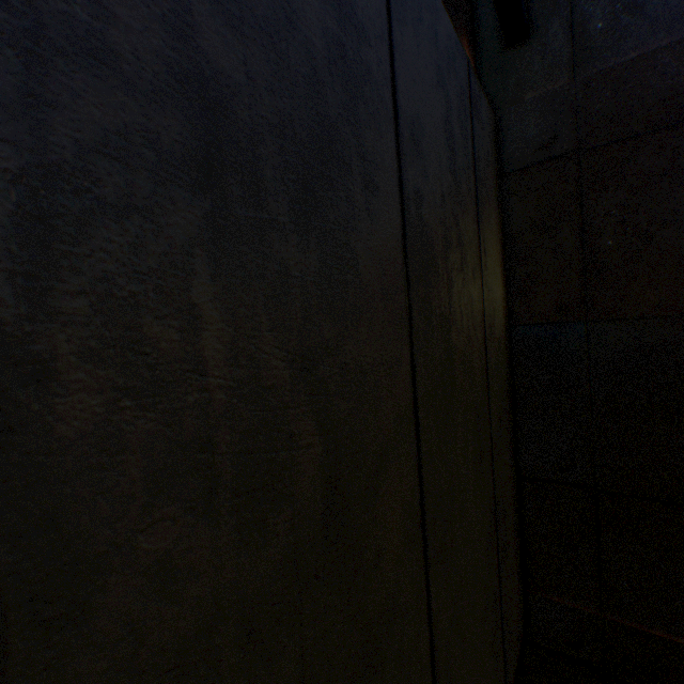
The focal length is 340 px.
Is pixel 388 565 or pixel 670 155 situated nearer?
pixel 388 565

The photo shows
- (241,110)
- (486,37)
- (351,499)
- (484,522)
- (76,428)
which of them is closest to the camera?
(76,428)

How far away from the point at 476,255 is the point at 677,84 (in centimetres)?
141

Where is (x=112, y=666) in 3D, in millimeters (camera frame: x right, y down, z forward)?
(-245, 347, 366)

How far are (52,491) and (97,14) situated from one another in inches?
20.1

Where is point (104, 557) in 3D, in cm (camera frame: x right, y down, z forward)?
(-25, 23, 36)

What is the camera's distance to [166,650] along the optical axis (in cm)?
41

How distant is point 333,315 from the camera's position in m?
0.72

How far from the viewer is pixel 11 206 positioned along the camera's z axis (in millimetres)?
315

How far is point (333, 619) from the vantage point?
0.67 m

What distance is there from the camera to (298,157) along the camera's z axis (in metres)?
0.64

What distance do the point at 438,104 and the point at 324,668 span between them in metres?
1.73

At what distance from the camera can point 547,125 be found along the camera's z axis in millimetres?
2111

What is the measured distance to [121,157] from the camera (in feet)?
1.29

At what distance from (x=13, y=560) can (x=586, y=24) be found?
3128mm

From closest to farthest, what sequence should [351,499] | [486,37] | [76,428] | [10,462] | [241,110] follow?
1. [10,462]
2. [76,428]
3. [241,110]
4. [351,499]
5. [486,37]

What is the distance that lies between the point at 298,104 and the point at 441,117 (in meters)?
0.96

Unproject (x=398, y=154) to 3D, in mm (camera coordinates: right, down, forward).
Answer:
(165, -552, 1006)

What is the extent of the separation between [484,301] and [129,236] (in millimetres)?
1743

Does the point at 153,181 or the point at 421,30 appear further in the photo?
the point at 421,30

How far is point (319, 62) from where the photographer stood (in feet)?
2.32

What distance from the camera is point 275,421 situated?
57cm
